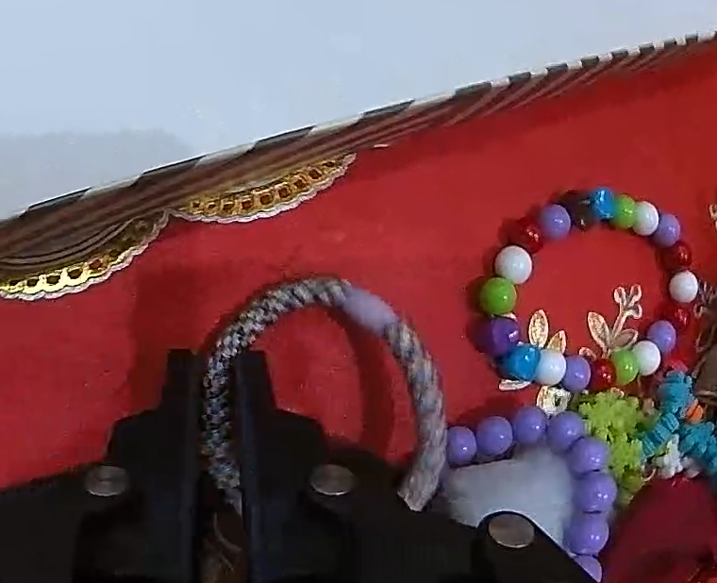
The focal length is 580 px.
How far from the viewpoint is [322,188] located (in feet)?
0.452

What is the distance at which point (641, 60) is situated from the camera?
0.130 metres

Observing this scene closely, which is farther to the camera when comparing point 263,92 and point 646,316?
point 646,316

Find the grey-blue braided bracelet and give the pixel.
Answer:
(404,350)

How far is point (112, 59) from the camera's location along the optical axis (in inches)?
4.92

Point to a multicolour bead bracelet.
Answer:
[588,286]

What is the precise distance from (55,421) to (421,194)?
0.341 feet

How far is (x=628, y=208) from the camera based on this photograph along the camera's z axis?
0.504ft

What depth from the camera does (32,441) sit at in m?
0.117

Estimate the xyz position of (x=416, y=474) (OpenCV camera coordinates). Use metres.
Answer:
(0.014, 0.040, 0.123)

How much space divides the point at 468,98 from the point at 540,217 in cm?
4.7

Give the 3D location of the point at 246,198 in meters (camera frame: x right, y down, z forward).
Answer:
(-0.026, -0.022, 0.133)

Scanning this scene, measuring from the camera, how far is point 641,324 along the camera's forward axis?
16.1cm

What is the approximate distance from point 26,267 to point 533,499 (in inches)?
4.93

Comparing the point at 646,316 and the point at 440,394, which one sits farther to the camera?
the point at 646,316

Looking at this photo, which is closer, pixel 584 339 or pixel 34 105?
pixel 34 105

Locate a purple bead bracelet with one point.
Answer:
(541, 437)

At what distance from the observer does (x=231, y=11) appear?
13.4 cm

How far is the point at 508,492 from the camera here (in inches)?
4.58

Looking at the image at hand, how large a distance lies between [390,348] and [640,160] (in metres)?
0.102
